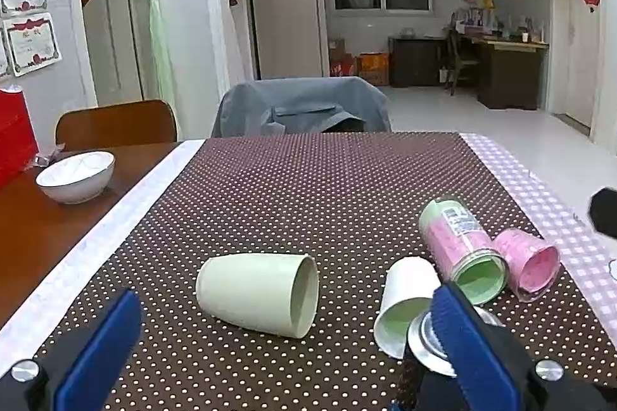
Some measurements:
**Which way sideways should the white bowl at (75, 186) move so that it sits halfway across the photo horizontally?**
right

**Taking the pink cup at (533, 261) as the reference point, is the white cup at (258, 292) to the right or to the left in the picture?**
left

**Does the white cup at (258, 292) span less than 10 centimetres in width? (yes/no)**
Yes.

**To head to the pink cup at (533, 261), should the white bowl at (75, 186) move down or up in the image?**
down

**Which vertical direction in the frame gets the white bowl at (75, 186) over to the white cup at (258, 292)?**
down

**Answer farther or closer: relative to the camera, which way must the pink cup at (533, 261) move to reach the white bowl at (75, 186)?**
farther

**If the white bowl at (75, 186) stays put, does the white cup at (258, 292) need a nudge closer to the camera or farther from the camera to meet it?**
farther

